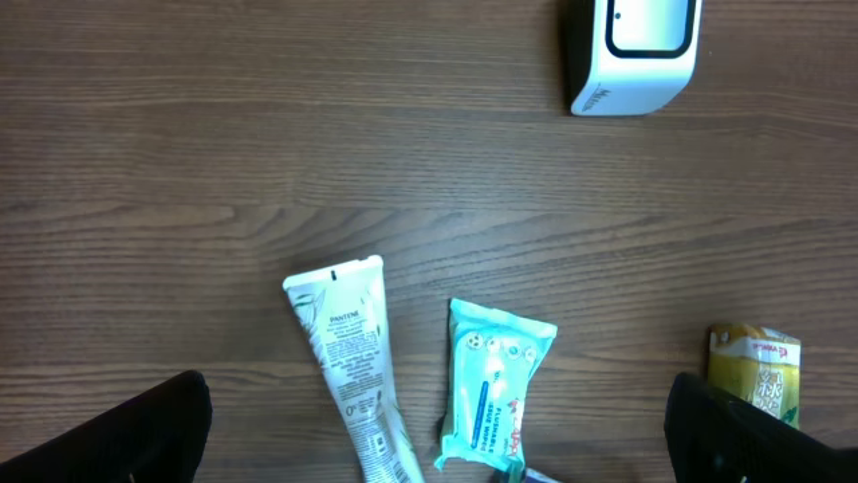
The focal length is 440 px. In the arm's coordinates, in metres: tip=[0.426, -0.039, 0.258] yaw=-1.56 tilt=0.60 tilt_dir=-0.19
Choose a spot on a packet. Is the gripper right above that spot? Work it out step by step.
Packet: pixel (755, 354)
Where the gripper would land: (385, 327)
Error right in the picture ≈ 0.287 m
Error up in the picture ≈ -0.018 m
Picture right, in the arm's axes = (cos(yaw), sin(yaw)) = (cos(-1.56), sin(-1.56)) = (0.011, -1.000)
Picture up, in the arm's axes = (-sin(yaw), cos(yaw)) = (1.000, 0.011)
Move = error right * picture right + error up * picture up = 0.287 * (0.011, -1.000) + (-0.018) * (1.000, 0.011) = (-0.015, -0.287) m
Goal = tip + move = (0.426, -0.039) + (-0.015, -0.287) = (0.411, -0.326) m
Length of the move = sqrt((-0.015)^2 + (-0.287)^2) = 0.287 m
Lined up (within 0.02 m)? 0.287 >= 0.02, so no
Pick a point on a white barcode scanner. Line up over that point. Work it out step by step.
White barcode scanner: pixel (630, 47)
Where the gripper would land: (385, 327)
Error right in the picture ≈ 0.182 m
Error up in the picture ≈ 0.217 m
Picture right, in the arm's axes = (cos(yaw), sin(yaw)) = (cos(-1.56), sin(-1.56)) = (0.011, -1.000)
Picture up, in the arm's axes = (-sin(yaw), cos(yaw)) = (1.000, 0.011)
Move = error right * picture right + error up * picture up = 0.182 * (0.011, -1.000) + 0.217 * (1.000, 0.011) = (0.219, -0.180) m
Goal = tip + move = (0.426, -0.039) + (0.219, -0.180) = (0.645, -0.219) m
Length of the move = sqrt(0.219^2 + (-0.180)^2) = 0.283 m
Lined up already (within 0.02 m)? 0.283 >= 0.02, so no
